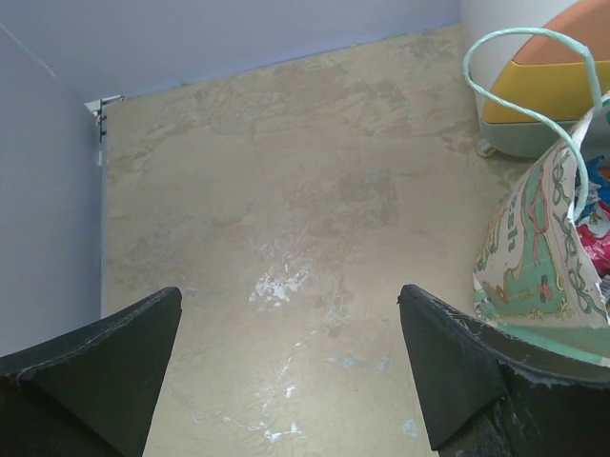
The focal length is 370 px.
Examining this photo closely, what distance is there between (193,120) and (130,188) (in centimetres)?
13.6

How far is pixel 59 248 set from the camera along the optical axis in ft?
1.509

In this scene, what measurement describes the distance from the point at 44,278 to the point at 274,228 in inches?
10.79

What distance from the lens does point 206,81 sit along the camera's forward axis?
576 millimetres

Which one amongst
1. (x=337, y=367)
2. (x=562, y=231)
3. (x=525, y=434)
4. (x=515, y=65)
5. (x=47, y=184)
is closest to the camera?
(x=525, y=434)

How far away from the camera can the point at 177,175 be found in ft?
1.718

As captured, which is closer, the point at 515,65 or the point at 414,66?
the point at 515,65

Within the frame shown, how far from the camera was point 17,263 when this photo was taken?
396 mm

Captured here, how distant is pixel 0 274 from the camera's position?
0.374 meters

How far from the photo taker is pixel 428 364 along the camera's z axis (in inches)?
4.49

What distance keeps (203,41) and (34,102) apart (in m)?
0.237

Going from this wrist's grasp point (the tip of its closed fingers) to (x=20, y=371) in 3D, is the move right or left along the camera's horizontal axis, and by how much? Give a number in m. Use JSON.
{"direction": "left", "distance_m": 0.047}

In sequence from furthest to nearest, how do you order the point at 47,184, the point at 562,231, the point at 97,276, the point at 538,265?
the point at 97,276 > the point at 47,184 > the point at 538,265 > the point at 562,231

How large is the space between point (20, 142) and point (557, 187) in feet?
1.802

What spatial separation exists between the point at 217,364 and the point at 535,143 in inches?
17.61

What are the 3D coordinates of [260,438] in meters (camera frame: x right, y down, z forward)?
(-0.054, 0.225, 0.401)

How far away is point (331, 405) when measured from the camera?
0.404 meters

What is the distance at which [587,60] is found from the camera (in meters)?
0.190

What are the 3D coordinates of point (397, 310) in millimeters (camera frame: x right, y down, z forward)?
(102, 92, 430)

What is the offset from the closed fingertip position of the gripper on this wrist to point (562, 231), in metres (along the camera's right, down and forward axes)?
(0.159, -0.025, 0.071)

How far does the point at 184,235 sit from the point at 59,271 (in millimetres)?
153

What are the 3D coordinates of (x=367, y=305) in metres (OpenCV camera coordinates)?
(0.068, 0.086, 0.436)

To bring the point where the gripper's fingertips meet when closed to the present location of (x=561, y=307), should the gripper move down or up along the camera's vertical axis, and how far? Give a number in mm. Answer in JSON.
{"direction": "down", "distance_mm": 24}

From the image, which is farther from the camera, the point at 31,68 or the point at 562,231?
the point at 31,68

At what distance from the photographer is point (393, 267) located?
0.447 metres

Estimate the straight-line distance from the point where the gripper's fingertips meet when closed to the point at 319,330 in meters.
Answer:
0.298

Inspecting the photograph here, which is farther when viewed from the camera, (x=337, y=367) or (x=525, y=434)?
(x=337, y=367)
